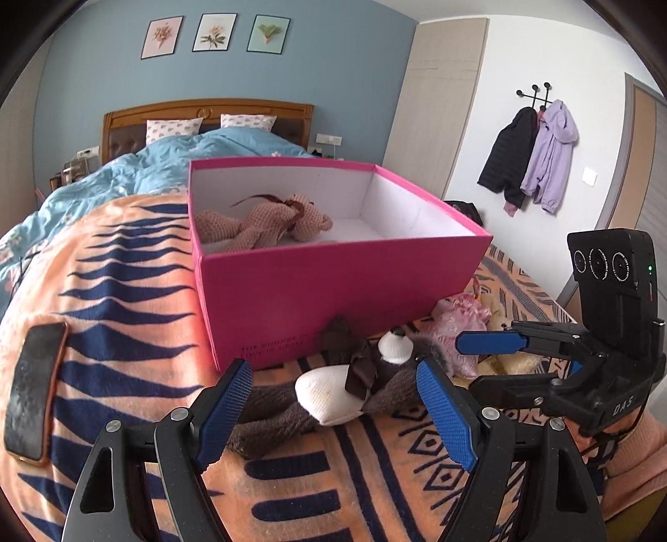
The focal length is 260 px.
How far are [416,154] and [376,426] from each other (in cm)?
232.5

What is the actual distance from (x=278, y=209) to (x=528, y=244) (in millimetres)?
1617

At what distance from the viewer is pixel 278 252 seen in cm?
12.8

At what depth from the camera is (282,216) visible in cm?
28.0

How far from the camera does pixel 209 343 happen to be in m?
0.19

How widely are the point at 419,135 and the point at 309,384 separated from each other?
236.6 centimetres

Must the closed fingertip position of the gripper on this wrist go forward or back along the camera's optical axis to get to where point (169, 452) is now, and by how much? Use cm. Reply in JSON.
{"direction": "back", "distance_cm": 8.0}

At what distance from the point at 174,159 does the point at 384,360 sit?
4.064 ft

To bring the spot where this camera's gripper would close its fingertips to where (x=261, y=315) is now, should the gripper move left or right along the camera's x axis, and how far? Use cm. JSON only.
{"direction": "left", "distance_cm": 4.5}

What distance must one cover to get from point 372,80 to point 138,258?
249.3 cm

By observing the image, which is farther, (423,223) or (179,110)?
(179,110)

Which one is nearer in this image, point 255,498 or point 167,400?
point 255,498

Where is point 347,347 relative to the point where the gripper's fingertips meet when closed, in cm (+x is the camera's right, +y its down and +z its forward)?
(0.8, 0.2, 4.5)

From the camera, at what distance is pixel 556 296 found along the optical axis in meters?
1.12

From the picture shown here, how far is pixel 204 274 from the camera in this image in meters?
0.11

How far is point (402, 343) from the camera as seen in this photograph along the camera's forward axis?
0.16 m

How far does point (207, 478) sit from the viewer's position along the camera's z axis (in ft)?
0.37

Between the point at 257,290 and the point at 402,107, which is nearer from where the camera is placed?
the point at 257,290

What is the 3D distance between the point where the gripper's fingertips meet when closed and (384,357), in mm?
49

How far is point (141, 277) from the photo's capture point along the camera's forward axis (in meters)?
0.23

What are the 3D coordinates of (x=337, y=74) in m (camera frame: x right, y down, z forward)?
(0.020, -1.903, 1.621)

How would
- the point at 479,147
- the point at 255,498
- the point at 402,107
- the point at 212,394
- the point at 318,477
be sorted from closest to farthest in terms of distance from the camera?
the point at 212,394, the point at 255,498, the point at 318,477, the point at 479,147, the point at 402,107

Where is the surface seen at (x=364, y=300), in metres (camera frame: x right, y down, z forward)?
(0.022, 0.005, 0.196)

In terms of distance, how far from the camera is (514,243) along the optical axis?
4.430ft

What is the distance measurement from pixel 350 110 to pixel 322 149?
0.47m

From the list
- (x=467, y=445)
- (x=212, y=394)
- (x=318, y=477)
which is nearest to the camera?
(x=467, y=445)

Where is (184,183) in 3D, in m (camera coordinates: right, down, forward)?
(-0.471, -0.347, 0.649)
